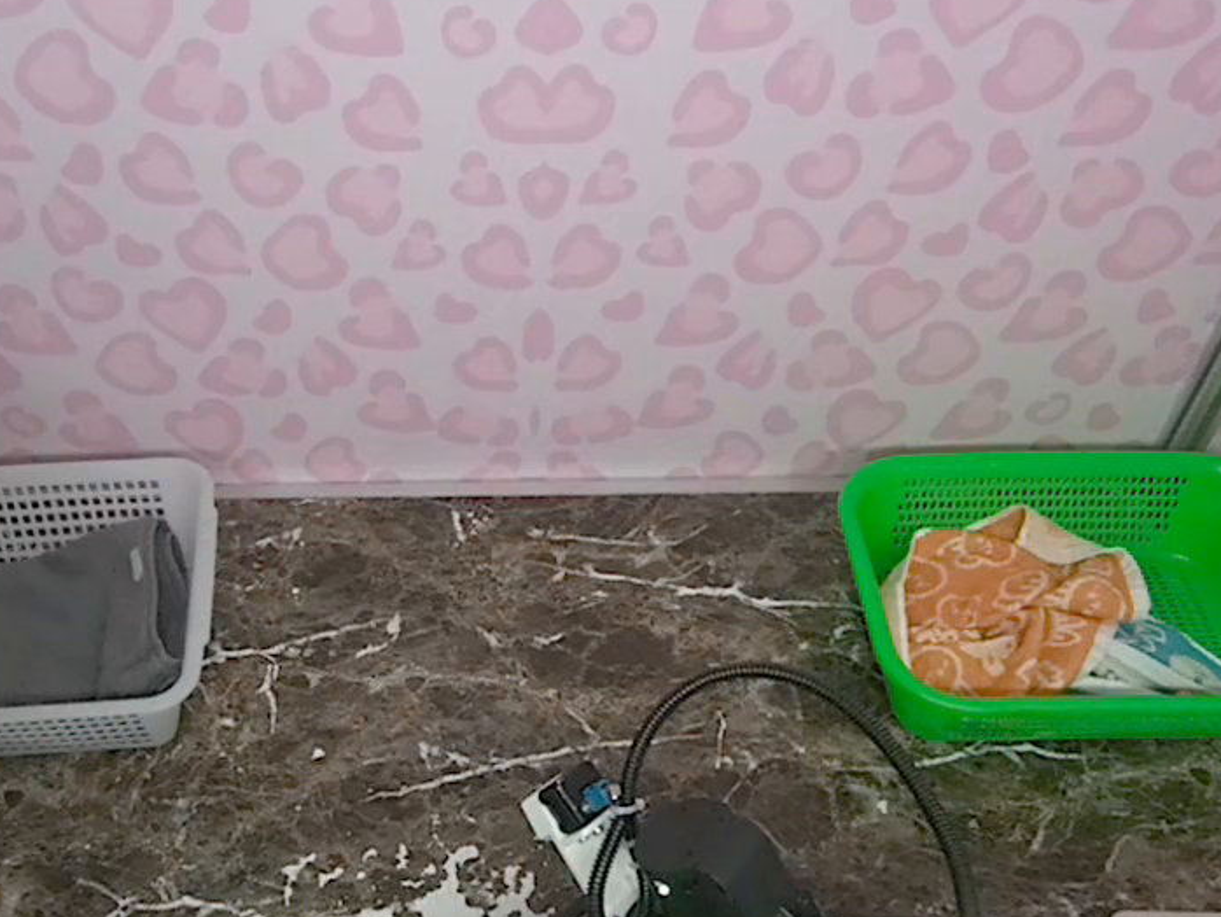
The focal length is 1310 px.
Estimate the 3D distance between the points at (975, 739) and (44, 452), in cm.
86.0
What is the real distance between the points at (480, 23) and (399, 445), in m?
0.40
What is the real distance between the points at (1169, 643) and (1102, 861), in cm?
22.4
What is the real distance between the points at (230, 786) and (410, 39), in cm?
57.8
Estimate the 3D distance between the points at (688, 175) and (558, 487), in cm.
33.0
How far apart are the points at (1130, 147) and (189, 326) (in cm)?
76.7
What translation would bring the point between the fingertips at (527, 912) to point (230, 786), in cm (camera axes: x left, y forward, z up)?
22.7, 17.1, 5.9
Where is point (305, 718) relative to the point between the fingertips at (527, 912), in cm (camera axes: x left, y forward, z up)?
17.3, 20.9, 10.9
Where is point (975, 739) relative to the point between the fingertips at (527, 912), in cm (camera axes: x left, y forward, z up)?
-36.4, 18.1, 9.5
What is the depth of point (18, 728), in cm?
98.6
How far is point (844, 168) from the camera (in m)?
1.02
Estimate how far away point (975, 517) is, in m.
1.15
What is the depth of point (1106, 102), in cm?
98.0
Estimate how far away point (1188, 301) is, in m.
1.12
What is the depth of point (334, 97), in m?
0.98
